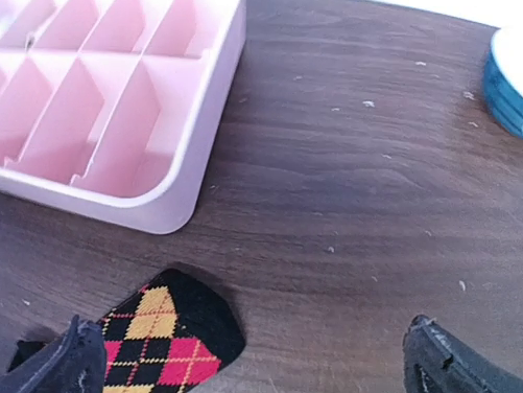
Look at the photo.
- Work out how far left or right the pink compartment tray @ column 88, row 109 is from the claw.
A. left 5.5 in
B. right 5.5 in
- A. left 5.5 in
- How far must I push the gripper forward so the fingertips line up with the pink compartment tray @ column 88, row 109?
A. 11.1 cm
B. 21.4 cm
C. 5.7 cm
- B. 21.4 cm
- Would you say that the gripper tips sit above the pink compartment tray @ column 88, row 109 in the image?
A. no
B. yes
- A. no
